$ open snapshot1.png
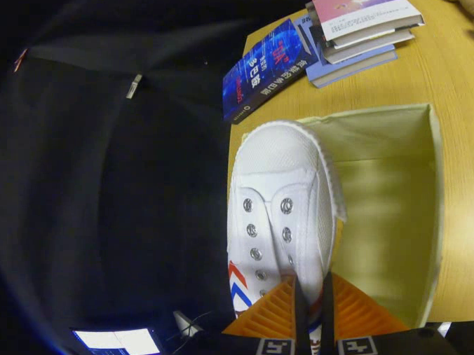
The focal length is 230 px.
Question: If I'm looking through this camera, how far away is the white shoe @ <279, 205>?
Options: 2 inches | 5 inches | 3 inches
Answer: 5 inches

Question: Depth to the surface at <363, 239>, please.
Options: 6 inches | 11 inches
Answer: 11 inches

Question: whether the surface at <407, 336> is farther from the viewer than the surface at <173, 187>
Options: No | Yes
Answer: No

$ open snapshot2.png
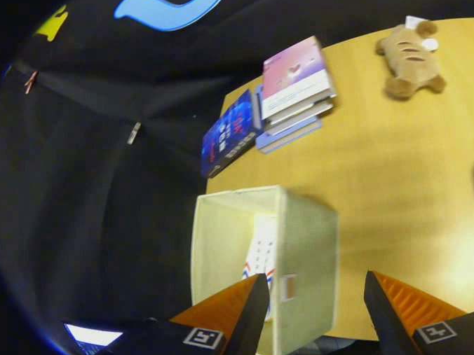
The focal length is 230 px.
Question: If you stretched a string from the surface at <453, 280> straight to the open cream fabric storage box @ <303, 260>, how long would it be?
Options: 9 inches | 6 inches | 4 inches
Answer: 9 inches

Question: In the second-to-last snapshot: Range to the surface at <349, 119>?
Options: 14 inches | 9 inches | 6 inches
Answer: 6 inches

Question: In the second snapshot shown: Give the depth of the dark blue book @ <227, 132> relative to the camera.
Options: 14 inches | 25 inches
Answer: 25 inches

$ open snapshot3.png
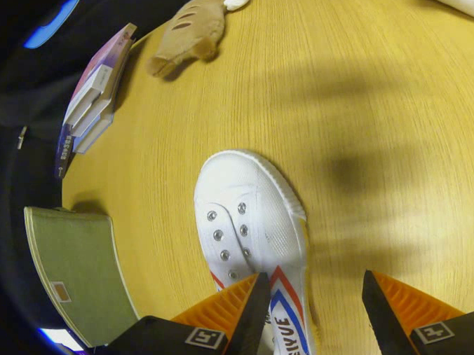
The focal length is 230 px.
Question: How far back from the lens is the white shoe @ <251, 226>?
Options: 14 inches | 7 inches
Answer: 7 inches

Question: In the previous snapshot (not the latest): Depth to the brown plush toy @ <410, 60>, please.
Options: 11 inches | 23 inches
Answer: 11 inches

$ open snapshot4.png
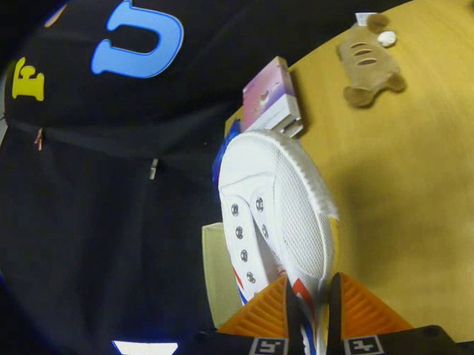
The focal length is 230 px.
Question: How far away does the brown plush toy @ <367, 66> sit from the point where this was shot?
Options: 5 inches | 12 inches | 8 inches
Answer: 12 inches

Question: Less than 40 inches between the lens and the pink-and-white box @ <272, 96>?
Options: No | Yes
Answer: Yes

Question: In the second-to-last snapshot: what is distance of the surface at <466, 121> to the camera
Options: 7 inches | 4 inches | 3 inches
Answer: 4 inches

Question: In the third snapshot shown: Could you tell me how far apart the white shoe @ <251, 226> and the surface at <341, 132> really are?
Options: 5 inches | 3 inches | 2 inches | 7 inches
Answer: 5 inches

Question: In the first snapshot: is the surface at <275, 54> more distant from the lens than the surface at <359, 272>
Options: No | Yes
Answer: Yes

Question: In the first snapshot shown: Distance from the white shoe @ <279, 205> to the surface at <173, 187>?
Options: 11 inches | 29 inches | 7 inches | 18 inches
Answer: 29 inches

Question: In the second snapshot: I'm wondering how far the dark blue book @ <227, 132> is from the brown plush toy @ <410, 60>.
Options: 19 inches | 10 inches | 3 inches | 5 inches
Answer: 19 inches

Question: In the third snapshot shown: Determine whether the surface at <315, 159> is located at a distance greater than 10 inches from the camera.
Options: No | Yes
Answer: No

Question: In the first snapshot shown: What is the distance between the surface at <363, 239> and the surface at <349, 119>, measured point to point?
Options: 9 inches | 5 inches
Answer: 9 inches

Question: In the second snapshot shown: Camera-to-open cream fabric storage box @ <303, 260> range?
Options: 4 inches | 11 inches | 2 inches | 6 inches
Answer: 11 inches

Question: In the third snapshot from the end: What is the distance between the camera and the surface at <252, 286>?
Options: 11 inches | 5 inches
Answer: 5 inches

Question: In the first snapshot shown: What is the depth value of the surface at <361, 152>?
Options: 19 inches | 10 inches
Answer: 10 inches

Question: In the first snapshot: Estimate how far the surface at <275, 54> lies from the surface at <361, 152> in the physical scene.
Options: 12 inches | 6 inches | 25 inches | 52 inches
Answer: 12 inches

